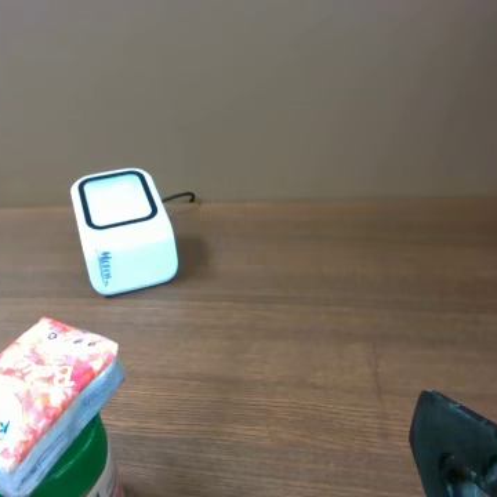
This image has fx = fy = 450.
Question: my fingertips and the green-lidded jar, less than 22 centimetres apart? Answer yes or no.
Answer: Yes

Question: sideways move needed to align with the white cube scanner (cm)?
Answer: left by 7.1

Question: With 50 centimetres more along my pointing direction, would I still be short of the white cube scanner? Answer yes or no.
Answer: No

